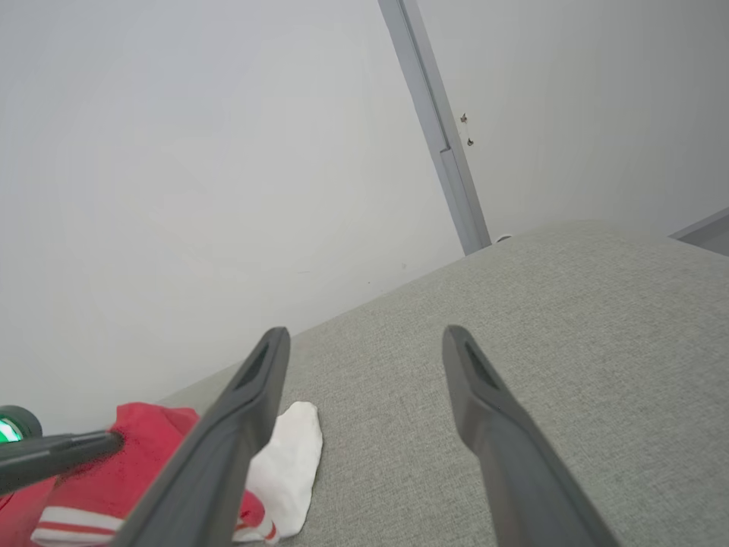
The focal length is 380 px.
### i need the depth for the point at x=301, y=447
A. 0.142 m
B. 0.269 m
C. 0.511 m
B.

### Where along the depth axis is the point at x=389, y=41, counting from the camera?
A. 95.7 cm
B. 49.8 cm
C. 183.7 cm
B.

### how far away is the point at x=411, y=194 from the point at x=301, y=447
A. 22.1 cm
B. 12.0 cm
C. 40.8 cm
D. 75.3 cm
C.

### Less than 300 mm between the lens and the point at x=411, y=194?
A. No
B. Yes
A.

